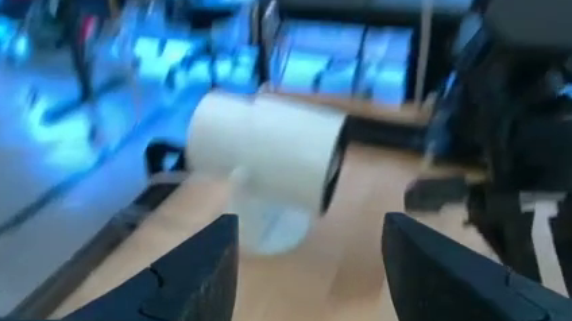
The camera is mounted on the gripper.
**Question:** Which object has the greater depth, the point at (507, 254) or the point at (113, 216)?
**Answer:** point at (113, 216)

**Question:** I'm trying to figure out if the point at (431, 170) or the point at (170, 72) is closer to the camera. Which?
**Answer:** point at (431, 170)

**Question:** What is the distance between the camera and the point at (10, 26), in cm? Number only.
**Answer:** 373.5

**Question:** Report the depth difference of the point at (15, 194) with respect to the point at (49, 278). Measure in cm. Number only.
**Answer:** 154.6

**Question:** Please give distance of the point at (431, 170) from the point at (10, 26). Measure in cm. Number only.
**Answer:** 427.9

